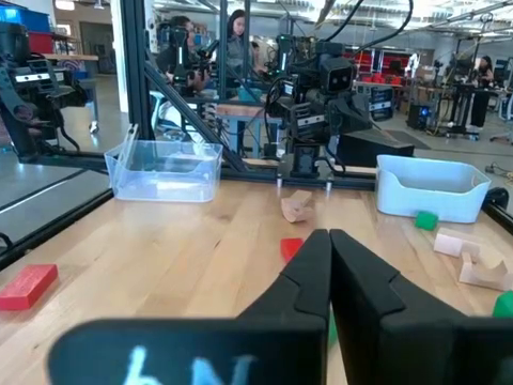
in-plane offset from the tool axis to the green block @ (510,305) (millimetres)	right by 223, down by 194
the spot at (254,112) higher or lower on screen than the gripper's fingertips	higher
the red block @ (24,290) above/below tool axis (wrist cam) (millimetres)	down by 167
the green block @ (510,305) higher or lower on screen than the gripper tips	lower
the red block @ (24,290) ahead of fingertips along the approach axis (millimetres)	199
